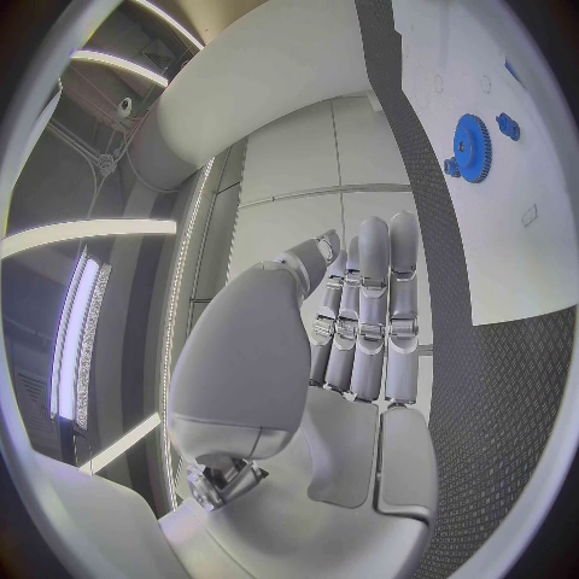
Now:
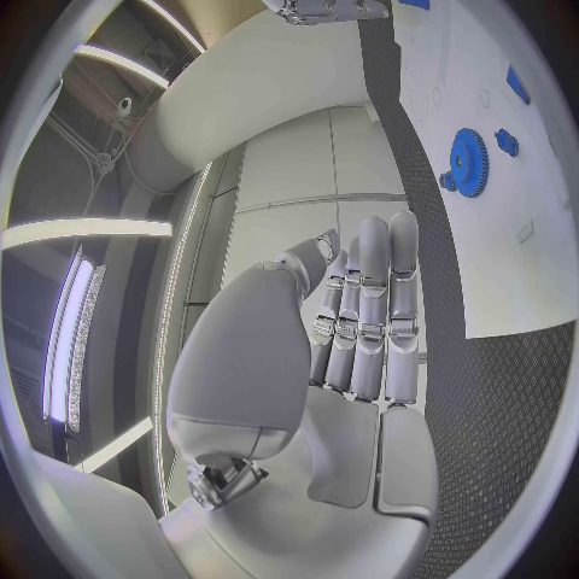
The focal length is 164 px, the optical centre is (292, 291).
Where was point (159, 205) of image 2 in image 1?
[163, 203]
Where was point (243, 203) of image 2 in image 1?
[246, 197]
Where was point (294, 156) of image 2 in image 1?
[297, 148]
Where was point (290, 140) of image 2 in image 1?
[292, 133]
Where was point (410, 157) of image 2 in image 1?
[414, 145]
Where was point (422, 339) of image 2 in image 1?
[427, 331]
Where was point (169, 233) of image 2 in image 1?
[173, 230]
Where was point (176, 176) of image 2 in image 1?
[179, 174]
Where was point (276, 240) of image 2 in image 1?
[281, 233]
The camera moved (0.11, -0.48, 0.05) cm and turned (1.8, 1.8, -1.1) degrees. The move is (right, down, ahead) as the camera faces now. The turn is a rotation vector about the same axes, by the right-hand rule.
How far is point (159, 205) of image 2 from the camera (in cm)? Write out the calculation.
Match in image 1: (163, 203)
Lens distortion: too large to triangulate
Estimated depth ≈ 160.8 cm
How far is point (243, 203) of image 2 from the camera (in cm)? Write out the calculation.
Match in image 1: (246, 197)
Lens distortion: too large to triangulate
Estimated depth ≈ 148.4 cm
